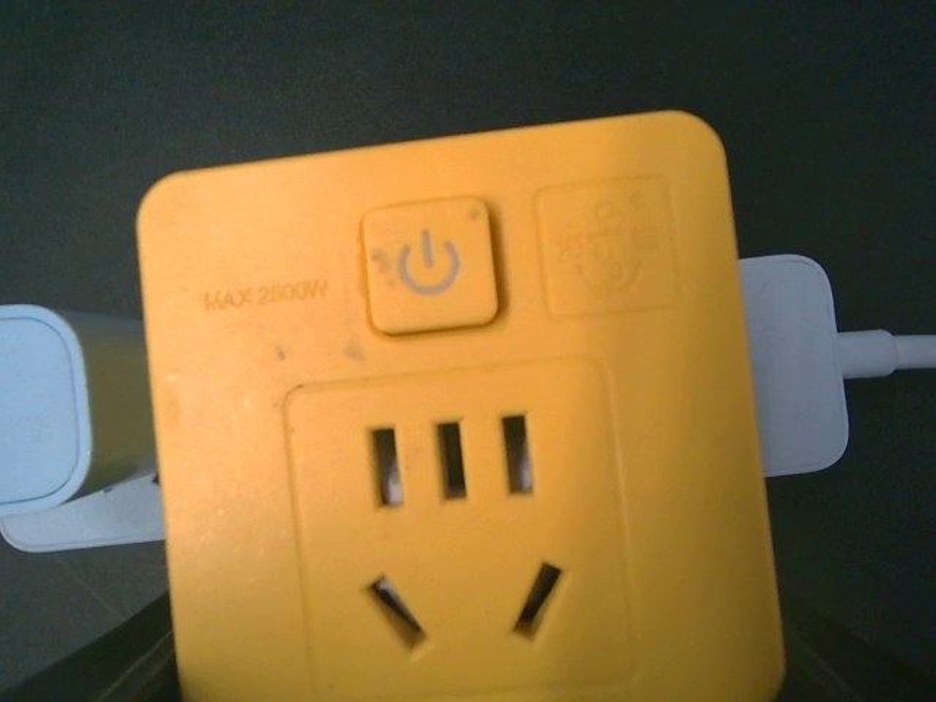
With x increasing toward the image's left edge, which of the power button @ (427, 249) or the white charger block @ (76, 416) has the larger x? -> the white charger block
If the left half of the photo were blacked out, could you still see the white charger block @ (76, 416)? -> no
